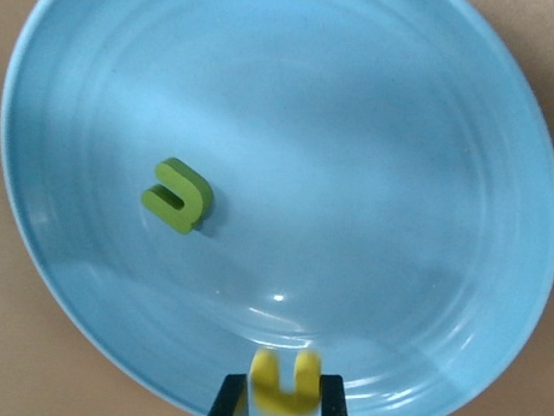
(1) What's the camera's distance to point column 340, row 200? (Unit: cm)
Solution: 16.8 centimeters
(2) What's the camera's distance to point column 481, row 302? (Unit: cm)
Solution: 15.9 centimeters
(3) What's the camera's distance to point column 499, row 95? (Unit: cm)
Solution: 12.6 centimeters
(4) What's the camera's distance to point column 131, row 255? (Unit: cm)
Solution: 20.4 centimeters
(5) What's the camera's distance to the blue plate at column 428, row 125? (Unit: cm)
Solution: 14.7 centimeters
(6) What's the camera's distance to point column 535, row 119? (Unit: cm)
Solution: 12.0 centimeters
